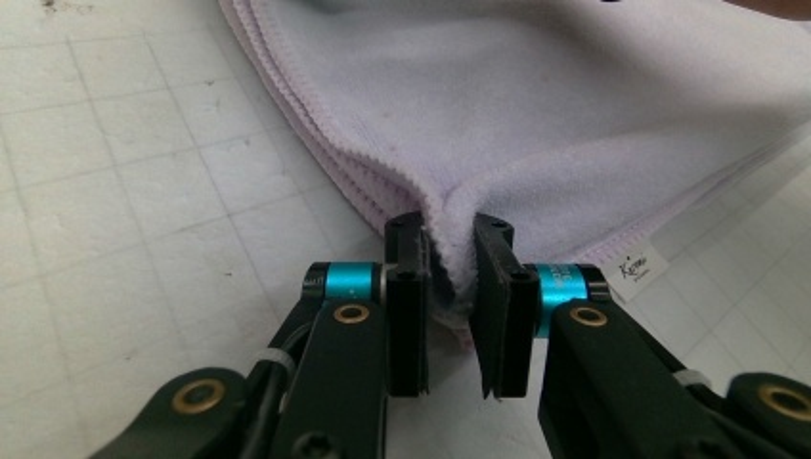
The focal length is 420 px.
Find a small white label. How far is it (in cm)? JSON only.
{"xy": [632, 272], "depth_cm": 13.6}
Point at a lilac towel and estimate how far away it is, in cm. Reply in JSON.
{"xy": [559, 115], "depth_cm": 16.3}
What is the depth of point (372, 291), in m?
0.076
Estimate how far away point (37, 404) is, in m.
0.077
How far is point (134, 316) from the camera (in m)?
0.089
